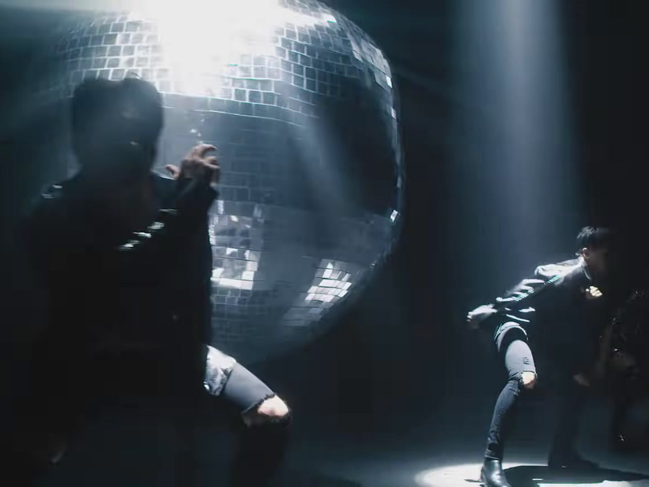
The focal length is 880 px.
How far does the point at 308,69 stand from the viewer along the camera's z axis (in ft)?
5.70

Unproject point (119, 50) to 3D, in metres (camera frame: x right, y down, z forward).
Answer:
(-0.39, -0.37, 1.74)

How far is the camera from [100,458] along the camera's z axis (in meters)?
3.93

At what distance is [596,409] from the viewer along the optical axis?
29.4 feet

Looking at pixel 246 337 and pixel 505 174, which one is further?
pixel 505 174

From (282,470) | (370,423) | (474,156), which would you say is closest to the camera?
(282,470)

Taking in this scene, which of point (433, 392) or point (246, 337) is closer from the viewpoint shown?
point (246, 337)

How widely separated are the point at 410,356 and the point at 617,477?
386cm

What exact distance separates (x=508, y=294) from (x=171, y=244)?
7.60 feet

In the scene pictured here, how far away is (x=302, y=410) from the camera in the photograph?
668cm

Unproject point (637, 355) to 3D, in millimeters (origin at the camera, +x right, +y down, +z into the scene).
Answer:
(954, 342, 2627)

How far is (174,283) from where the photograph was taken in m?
1.70

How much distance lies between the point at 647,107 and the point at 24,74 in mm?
7607

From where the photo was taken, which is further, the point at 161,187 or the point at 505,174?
the point at 505,174

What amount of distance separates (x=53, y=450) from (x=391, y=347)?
582 centimetres

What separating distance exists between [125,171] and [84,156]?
0.08 meters

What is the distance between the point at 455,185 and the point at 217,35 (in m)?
5.85

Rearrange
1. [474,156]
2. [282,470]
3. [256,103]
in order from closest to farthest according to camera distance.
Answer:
[256,103], [282,470], [474,156]

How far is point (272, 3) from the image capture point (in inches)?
71.4

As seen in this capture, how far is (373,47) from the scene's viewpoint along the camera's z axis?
6.61ft

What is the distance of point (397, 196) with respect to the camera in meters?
1.97

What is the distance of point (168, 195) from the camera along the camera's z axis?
175 cm

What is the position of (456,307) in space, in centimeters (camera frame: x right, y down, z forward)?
(117, 57, 777)
